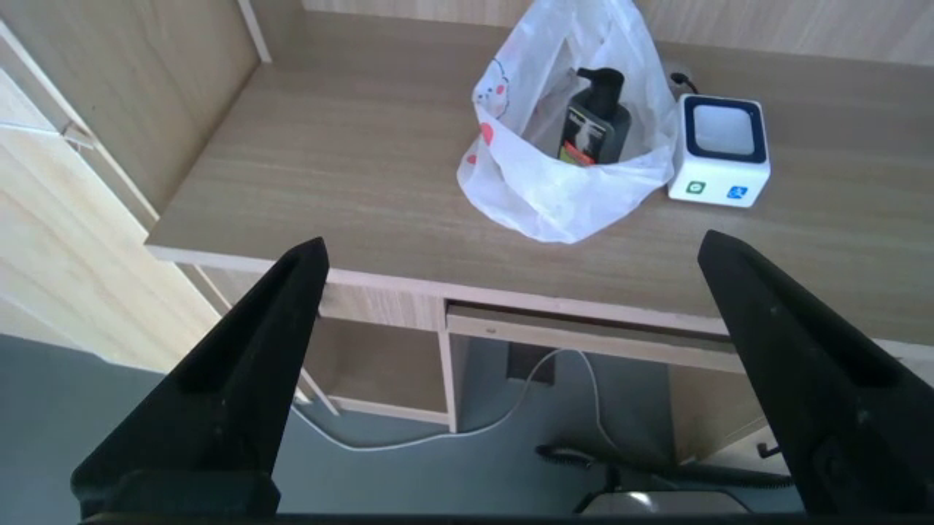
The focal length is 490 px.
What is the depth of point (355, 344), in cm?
109.3
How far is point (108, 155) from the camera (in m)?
0.49
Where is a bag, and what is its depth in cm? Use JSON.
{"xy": [552, 199], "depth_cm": 46.3}
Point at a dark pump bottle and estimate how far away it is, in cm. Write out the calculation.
Position in the image: (599, 121)
Edges: (567, 110), (629, 125)
Size in pixels = √((629 − 567)² + (125 − 110)²) = 64 px
True size ≈ 6.5 cm
Distance = focal length × true size ÷ size in pixels = 490 × 6.5 ÷ 64 = 49.8 cm
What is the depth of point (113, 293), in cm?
75.2
